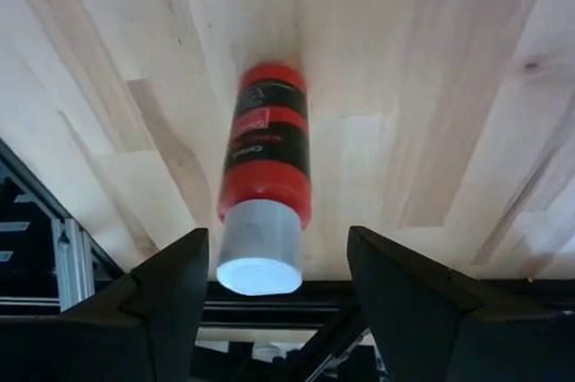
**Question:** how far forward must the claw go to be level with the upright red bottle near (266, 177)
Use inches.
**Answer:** 0.7 inches more.

